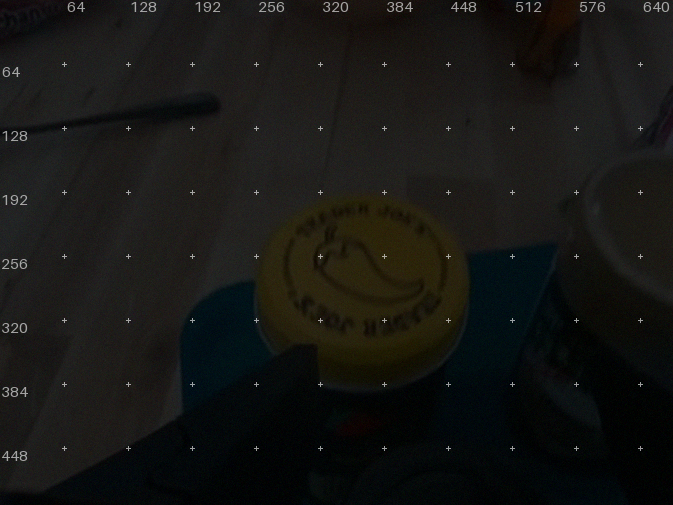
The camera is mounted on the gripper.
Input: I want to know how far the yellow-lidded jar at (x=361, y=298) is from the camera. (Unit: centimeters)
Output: ~12.5 centimetres
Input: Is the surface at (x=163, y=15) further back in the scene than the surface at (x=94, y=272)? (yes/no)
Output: Yes
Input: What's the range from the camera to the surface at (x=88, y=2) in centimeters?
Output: ~42.7 centimetres
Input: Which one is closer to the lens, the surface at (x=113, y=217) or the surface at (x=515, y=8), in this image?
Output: The surface at (x=113, y=217)
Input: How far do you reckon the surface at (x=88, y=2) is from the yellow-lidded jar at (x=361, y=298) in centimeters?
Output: ~38.7 centimetres
